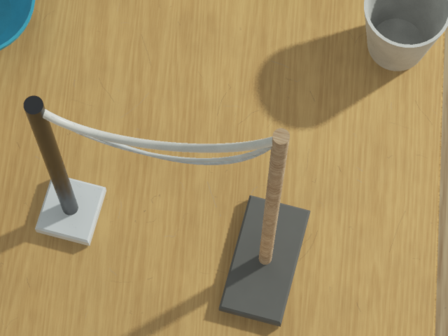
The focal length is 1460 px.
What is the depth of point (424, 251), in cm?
138.9
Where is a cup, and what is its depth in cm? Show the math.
Position in the image: (403, 29)
Opposite edges: (367, 35), (440, 35)
Size in pixels = 440 - 367 = 73 px
True size ~ 7.2 cm
Distance from the camera = focal length * true size / size in pixels = 1460 * 7.2 / 73 = 144.0 cm
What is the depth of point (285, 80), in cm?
144.0
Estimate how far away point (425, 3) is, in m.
1.411
